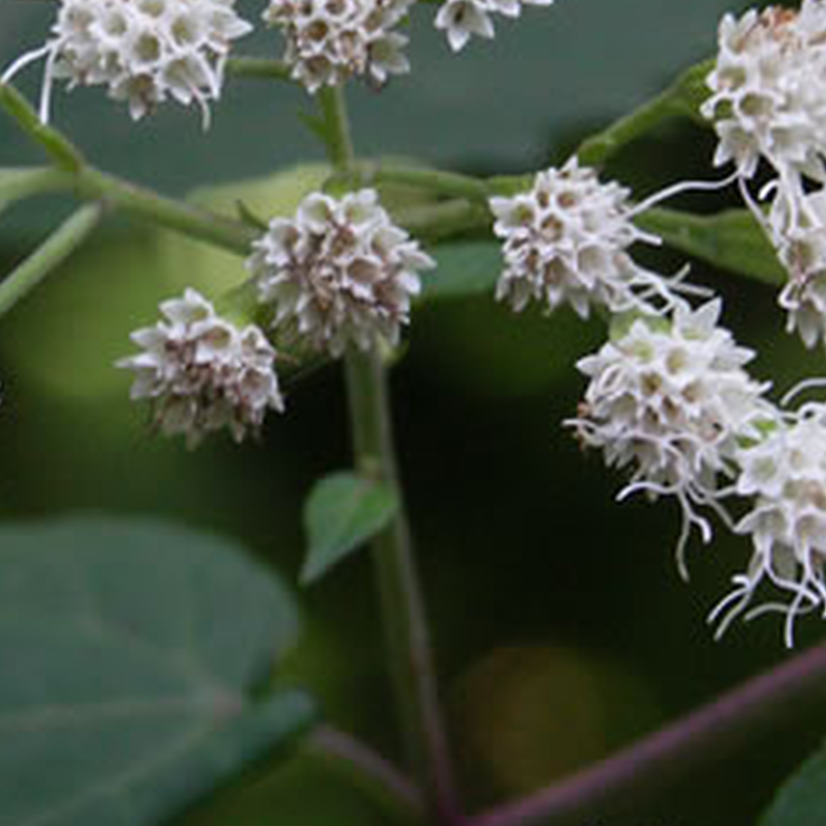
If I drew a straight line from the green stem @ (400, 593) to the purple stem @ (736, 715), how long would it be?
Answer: 2.4 cm.
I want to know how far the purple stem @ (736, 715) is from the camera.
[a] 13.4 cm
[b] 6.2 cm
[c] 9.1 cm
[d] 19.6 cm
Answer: d
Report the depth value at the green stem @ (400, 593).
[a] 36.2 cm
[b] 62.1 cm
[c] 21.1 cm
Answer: c
